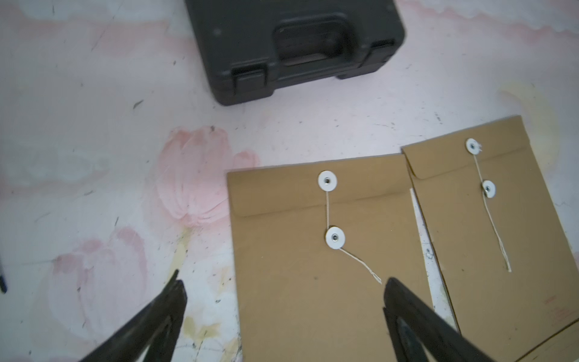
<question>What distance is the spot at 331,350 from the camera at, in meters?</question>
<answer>~0.23 meters</answer>
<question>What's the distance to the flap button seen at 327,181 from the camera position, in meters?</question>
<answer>~0.26 meters</answer>
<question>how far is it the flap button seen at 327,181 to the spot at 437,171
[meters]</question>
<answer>~0.17 meters</answer>
